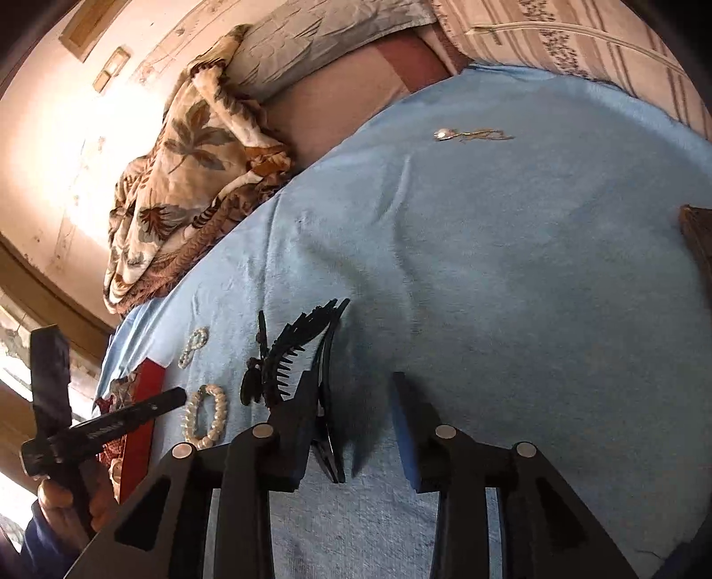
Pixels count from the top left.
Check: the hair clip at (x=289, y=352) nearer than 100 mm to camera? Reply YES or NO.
NO
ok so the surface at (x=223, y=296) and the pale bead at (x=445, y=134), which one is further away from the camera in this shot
The surface at (x=223, y=296)
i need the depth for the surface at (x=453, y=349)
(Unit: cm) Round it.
Roughly 12 cm
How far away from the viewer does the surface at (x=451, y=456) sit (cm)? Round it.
Roughly 7 cm
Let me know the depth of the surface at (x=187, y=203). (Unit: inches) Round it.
Roughly 17 in
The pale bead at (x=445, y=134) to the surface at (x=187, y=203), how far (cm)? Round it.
Roughly 46 cm
